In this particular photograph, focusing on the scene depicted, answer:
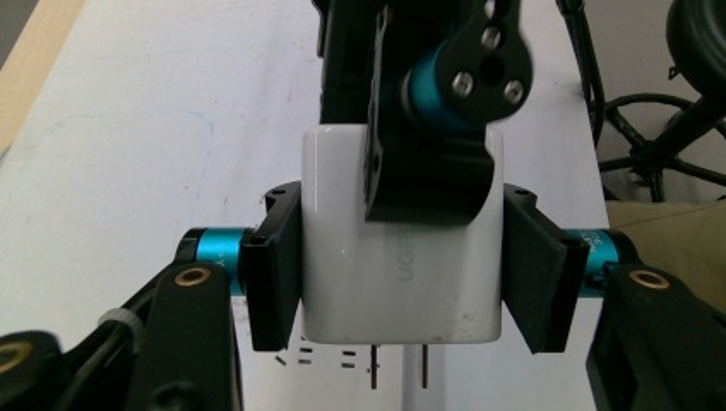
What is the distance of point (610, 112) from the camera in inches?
37.31

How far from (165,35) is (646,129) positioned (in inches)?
45.53

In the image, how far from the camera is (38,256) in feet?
0.97

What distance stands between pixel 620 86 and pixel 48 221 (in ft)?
4.26

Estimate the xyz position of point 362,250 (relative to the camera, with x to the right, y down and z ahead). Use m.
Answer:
(0.000, 0.011, 0.091)

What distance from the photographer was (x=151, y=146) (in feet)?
1.06

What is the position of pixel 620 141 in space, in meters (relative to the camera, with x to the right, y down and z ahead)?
(0.680, -0.170, 0.974)

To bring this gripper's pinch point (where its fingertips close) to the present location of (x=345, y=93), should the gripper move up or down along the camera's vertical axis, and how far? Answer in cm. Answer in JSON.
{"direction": "up", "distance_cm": 4.8}

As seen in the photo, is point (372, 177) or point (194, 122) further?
point (194, 122)

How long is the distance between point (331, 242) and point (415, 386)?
0.17 m

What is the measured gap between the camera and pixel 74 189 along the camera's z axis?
1.040ft

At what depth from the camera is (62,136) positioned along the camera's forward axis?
342 millimetres

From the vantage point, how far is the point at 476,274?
0.297 feet

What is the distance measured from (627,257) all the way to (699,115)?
90.2 cm

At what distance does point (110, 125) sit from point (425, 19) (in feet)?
1.15

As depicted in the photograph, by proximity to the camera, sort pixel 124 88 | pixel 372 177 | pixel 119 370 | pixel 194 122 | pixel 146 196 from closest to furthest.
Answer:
pixel 119 370 < pixel 372 177 < pixel 146 196 < pixel 194 122 < pixel 124 88

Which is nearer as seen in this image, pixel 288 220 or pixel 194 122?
pixel 288 220

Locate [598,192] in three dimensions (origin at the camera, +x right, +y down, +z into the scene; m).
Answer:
(0.163, -0.009, 0.257)

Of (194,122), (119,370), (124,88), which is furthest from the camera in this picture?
(124,88)

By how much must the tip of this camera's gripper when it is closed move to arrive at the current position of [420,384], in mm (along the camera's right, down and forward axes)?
(25, 101, 112)

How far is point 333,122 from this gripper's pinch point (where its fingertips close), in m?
0.05

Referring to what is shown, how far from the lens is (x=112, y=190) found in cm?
31.1

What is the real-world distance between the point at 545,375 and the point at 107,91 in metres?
0.44

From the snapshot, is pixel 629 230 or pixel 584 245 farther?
pixel 629 230

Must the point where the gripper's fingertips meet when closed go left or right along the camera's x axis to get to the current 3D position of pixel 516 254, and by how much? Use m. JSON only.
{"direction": "right", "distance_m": 0.027}

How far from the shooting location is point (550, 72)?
298 millimetres

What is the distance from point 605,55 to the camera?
3.617 ft
